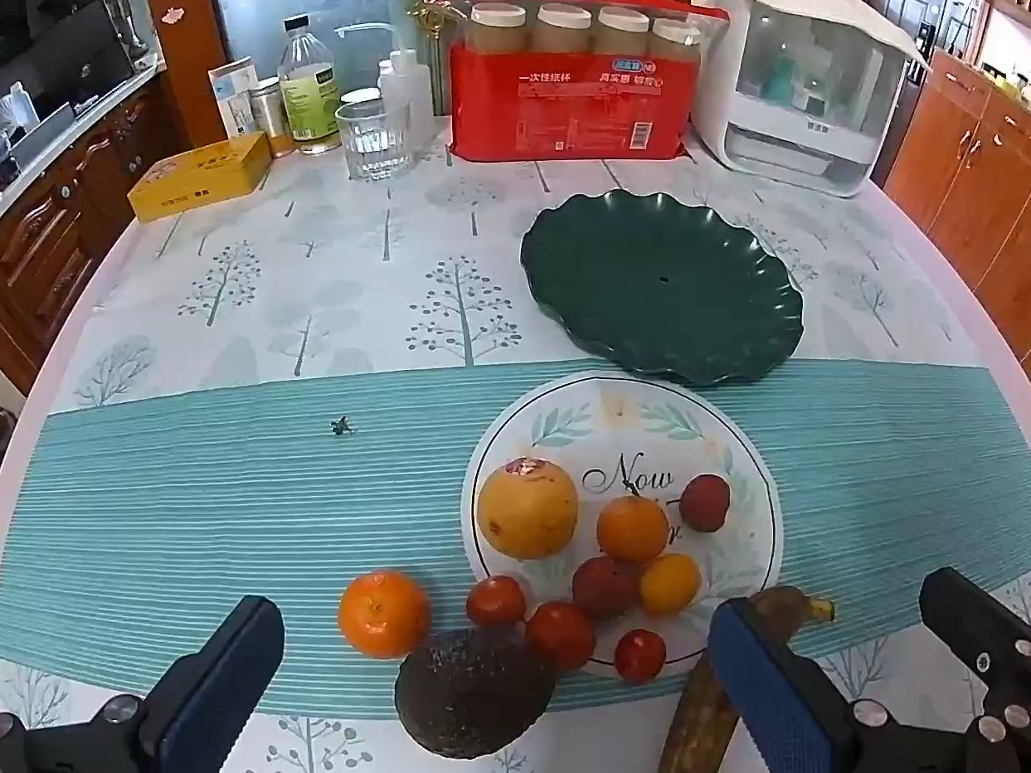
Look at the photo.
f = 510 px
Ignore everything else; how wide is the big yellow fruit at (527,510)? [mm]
52 mm
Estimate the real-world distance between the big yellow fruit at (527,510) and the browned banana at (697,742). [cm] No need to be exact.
14 cm
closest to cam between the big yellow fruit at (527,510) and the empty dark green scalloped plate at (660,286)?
the big yellow fruit
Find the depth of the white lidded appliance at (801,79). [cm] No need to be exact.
40 cm
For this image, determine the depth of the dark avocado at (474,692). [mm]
194 mm
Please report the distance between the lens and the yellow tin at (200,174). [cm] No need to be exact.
48 cm
